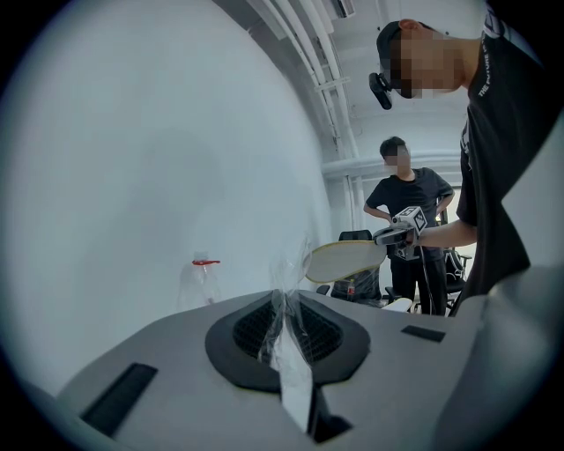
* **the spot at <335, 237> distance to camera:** 2064 mm
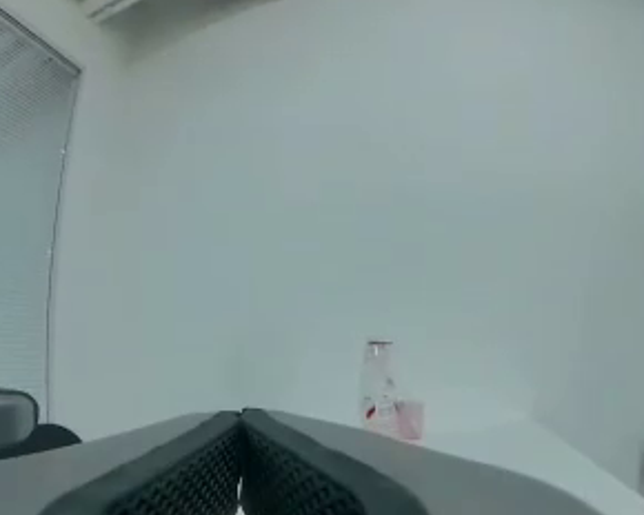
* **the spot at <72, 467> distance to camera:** 52 mm
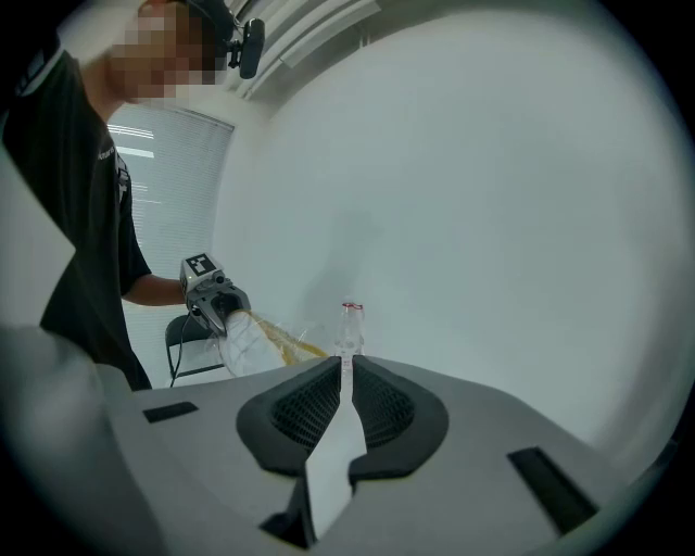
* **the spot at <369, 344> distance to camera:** 534 mm
